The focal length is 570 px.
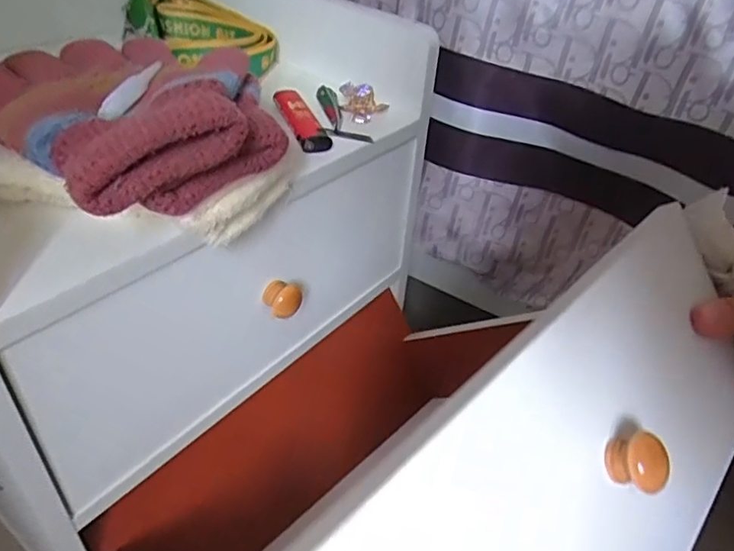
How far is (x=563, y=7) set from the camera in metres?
0.409

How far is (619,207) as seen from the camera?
473 mm

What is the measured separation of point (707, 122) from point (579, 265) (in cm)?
16.2

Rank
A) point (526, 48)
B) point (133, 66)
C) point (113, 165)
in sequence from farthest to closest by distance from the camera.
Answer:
1. point (526, 48)
2. point (133, 66)
3. point (113, 165)

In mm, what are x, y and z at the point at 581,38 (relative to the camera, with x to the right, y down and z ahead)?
(159, -176, 411)

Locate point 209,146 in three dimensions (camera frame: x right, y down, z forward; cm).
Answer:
(-6.4, -5.3, 23.6)

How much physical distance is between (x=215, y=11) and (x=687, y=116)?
385 mm

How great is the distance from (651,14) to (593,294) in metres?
0.259

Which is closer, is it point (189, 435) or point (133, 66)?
point (133, 66)

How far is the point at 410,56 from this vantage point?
38.7 cm

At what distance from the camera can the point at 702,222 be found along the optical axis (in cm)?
30.3

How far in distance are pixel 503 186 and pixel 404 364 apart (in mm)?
205

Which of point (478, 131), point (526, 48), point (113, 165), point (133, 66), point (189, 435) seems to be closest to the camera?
point (113, 165)

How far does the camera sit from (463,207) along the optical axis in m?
0.521

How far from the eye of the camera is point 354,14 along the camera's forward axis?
405 mm

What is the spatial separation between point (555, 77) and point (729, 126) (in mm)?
130

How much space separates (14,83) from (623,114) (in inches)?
15.44

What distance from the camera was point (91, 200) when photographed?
0.740ft

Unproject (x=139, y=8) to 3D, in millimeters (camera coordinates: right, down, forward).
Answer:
(-191, -225, 487)

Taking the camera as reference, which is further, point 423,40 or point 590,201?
point 590,201

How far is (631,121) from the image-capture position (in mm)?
422

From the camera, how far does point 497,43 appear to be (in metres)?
0.441

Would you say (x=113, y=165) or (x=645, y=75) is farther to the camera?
(x=645, y=75)
